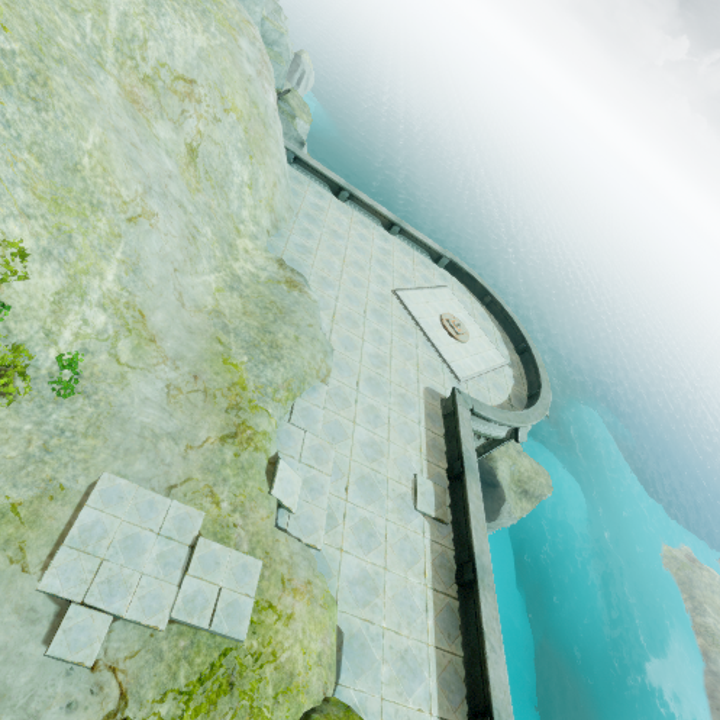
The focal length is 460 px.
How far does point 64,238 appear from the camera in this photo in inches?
417

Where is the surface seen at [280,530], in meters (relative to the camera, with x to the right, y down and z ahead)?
(-2.05, 4.29, 11.87)

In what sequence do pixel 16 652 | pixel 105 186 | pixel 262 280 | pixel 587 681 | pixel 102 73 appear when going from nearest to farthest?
pixel 16 652 → pixel 105 186 → pixel 102 73 → pixel 262 280 → pixel 587 681

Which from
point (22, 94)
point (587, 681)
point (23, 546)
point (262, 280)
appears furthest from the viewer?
point (587, 681)

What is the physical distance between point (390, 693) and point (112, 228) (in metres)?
13.7

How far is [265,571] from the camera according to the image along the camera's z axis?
10716 millimetres

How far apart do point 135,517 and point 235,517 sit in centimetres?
229

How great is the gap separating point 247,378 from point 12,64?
30.7ft

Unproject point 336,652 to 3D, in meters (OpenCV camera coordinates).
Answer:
(-0.59, 6.86, 11.31)

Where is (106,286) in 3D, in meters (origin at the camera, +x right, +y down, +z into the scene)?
(-6.62, -1.94, 11.54)

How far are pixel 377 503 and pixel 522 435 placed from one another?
32.3 feet

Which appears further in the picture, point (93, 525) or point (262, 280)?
point (262, 280)

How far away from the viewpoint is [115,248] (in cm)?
1198

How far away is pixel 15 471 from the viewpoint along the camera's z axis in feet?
28.6

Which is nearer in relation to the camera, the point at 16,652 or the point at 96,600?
the point at 16,652

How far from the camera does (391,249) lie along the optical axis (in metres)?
26.4

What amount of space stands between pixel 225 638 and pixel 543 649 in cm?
3564

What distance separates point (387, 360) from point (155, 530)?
1196 cm

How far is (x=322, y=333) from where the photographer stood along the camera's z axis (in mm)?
17612

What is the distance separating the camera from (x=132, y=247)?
41.0ft

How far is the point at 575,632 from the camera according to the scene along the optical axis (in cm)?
3763

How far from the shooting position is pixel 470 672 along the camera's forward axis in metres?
13.1

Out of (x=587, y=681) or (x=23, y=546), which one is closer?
(x=23, y=546)
